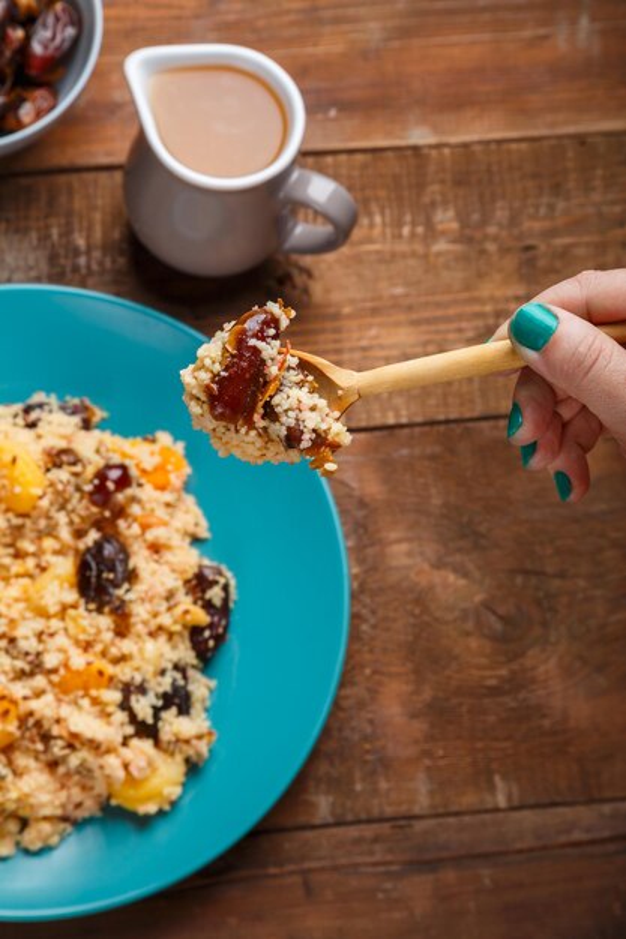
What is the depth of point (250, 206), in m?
0.82
